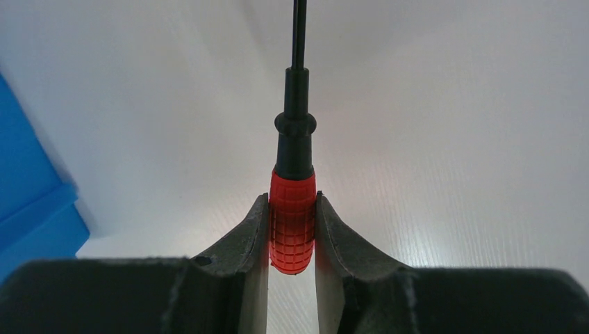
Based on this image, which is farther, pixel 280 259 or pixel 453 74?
pixel 453 74

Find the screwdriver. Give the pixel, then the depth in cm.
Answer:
(292,222), 10.5 cm

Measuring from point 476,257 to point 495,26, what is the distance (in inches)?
7.00

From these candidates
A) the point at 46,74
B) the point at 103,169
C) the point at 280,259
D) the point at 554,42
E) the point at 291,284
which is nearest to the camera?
the point at 280,259

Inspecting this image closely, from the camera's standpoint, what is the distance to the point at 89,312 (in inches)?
1.20

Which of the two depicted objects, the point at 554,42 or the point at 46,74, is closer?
the point at 554,42

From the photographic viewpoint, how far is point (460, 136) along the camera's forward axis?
0.681ft

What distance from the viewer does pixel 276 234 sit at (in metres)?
0.09

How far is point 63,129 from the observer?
0.726 feet

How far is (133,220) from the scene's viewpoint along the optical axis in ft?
0.83

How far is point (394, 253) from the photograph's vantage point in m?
0.25

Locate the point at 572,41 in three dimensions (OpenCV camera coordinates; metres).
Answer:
(0.167, -0.076, 0.180)

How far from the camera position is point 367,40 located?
18.6 cm

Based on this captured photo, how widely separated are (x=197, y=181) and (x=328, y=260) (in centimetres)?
18.2

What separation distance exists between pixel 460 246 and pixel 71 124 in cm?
31.8

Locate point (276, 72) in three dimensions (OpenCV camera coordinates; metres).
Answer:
(-0.014, -0.062, 0.197)

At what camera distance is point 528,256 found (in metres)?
0.25

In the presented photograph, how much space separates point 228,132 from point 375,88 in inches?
4.17
